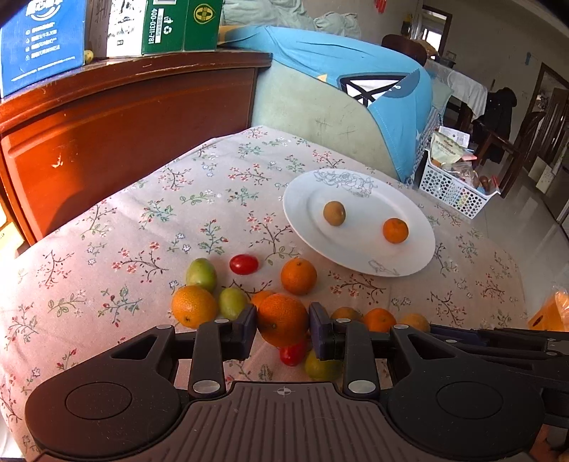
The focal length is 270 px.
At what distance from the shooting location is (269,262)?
0.264 meters

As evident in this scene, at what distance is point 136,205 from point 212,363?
27.8 centimetres

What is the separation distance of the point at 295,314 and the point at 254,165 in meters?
0.299

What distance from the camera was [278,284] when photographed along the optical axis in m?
0.245

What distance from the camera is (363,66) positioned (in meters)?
0.347

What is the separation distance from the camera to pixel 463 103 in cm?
185.2

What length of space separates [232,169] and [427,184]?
114.9 centimetres

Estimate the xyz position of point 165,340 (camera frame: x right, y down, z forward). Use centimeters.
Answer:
(-4.2, 3.3, 8.2)

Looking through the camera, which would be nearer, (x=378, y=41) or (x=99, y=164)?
(x=99, y=164)

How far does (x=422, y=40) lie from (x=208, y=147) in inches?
99.61

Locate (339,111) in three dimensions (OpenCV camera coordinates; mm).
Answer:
(95, -233, 414)

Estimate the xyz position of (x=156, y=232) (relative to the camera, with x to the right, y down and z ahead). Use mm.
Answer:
(-139, -14, 263)

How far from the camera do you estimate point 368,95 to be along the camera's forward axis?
1.208 ft

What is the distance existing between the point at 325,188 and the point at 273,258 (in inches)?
5.84

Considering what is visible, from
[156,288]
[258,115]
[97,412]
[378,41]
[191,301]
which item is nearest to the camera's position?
[97,412]

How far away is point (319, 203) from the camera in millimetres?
337

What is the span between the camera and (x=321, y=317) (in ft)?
0.388

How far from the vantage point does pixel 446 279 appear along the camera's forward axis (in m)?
0.286

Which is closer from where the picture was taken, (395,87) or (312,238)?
(312,238)

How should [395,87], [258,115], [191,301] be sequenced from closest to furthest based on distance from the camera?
[191,301] → [395,87] → [258,115]

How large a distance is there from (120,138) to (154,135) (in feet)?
0.187

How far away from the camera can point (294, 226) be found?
28.3 centimetres
